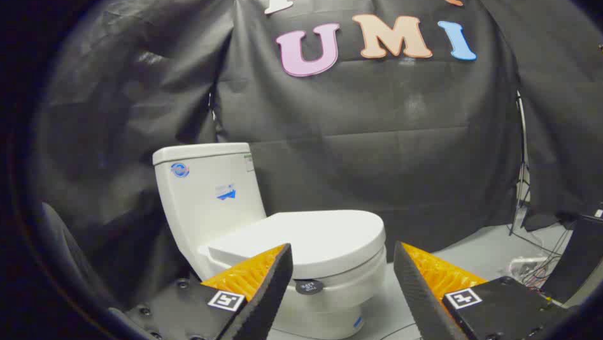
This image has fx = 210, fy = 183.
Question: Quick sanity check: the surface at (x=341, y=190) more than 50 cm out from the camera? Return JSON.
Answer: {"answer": true}

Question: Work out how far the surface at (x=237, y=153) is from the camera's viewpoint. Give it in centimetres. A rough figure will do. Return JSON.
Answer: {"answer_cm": 69}

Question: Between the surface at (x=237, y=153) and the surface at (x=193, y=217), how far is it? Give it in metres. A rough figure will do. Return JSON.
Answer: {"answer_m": 0.29}

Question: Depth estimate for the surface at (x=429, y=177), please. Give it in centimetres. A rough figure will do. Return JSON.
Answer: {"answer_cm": 73}

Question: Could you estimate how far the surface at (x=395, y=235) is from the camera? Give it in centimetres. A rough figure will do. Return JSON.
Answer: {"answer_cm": 80}

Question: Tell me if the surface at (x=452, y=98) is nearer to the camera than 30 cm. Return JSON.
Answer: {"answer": false}

